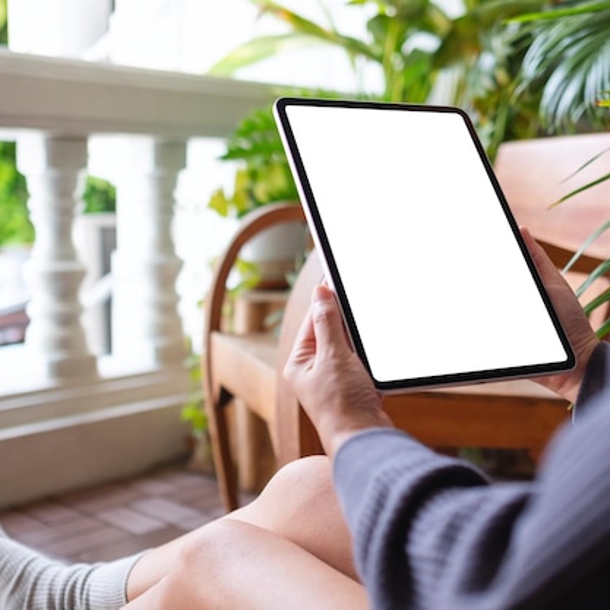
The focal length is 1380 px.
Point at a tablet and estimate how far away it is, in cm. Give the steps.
Pixel: (420, 245)
Endpoints: (312, 98), (508, 376)
Apparent span = √((508 - 312)² + (376 - 98)²) = 340 px
Physical span ≈ 30.8 cm
Depth = focal length × physical span / apparent span = 1380 × 30.8 / 340 = 125.0 cm
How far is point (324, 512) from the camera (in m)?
1.28
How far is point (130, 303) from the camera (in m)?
2.59
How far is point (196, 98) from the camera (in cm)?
240.1
